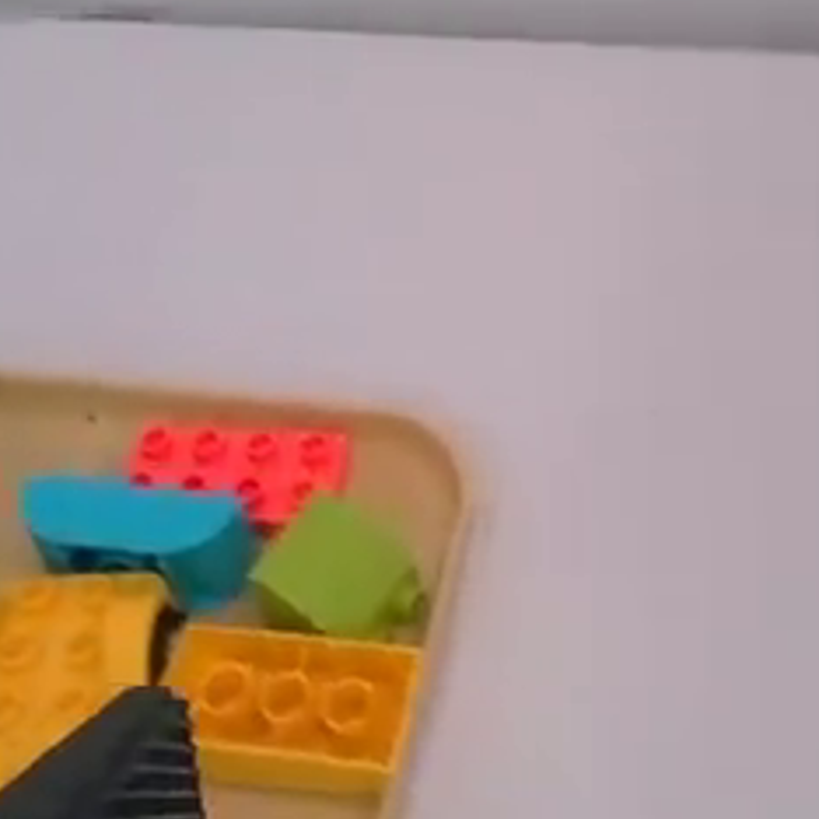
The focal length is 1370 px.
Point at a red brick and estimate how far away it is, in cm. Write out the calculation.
Position in the image: (239, 470)
Opposite edges: (130, 473), (347, 482)
Apparent size = √((347 − 130)² + (482 − 473)²) = 217 px
Real size ≈ 6.4 cm
Depth = focal length × real size ÷ apparent size = 1370 × 6.4 ÷ 217 = 40.4 cm
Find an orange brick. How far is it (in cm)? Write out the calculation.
Position in the image: (292, 701)
Opposite edges: (281, 788), (298, 635)
Apparent size = √((298 − 281)² + (788 − 635)²) = 154 px
Real size ≈ 3.6 cm
Depth = focal length × real size ÷ apparent size = 1370 × 3.6 ÷ 154 = 32.0 cm
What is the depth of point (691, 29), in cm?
56.7
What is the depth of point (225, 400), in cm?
41.9
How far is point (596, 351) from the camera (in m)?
0.435
